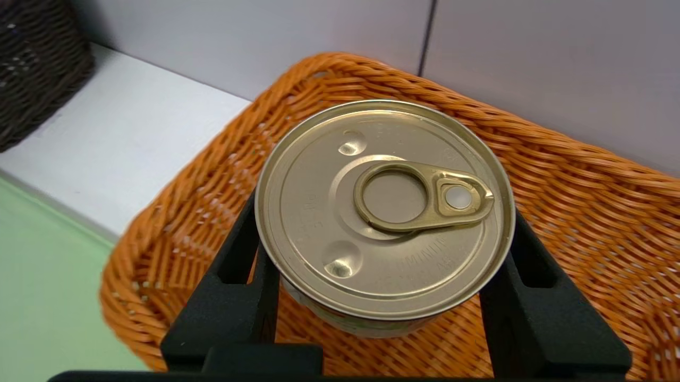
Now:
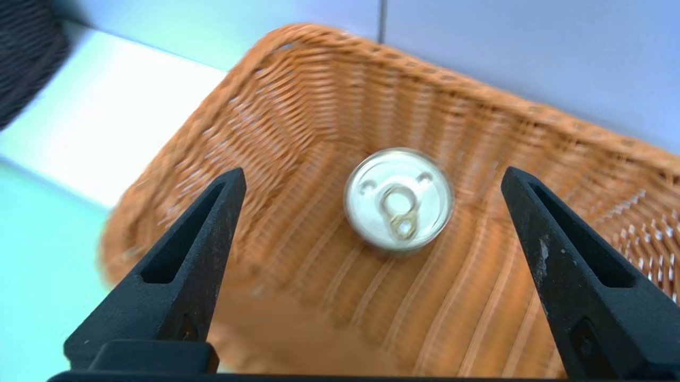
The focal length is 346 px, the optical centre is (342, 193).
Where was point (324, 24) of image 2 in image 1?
[361, 54]
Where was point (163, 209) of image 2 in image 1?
[179, 237]
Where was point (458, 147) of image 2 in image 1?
hidden
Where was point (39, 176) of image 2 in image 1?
[45, 195]
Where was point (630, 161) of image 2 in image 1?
out of view
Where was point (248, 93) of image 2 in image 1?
[277, 119]
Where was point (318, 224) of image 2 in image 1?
hidden
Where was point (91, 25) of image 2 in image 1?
[118, 49]
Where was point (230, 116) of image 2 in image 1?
[258, 142]
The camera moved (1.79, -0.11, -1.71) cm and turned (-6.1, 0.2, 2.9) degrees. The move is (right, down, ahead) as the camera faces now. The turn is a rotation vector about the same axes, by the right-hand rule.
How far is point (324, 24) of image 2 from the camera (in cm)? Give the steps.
In image 1: (361, 54)
Lens distortion: small
Corrected for the turn = (361, 54) rotated by (6.1, -0.2, -2.9) degrees = (352, 8)
Shift in x = 352 - 324 = 28 px
Pixels from centre = 352 - 342 = 10 px
Depth = (focal length * move right - pixels from centre * move ahead) / shift = (346 * 1.79 - 10 * (-1.71)) / 28 = (619.34 - (-17.1)) / 28 = 636.44 / 28 = 22.7 cm
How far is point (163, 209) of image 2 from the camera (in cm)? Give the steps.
In image 1: (179, 237)
Lens distortion: small
Corrected for the turn = (179, 237) rotated by (6.1, -0.2, -2.9) degrees = (180, 208)
Shift in x = 180 - 163 = 17 px
Pixels from centre = 180 - 342 = -162 px
Depth = (focal length * move right - pixels from centre * move ahead) / shift = (346 * 1.79 - (-162) * (-1.71)) / 17 = (619.34 - 277.02) / 17 = 342.32 / 17 = 20.1 cm
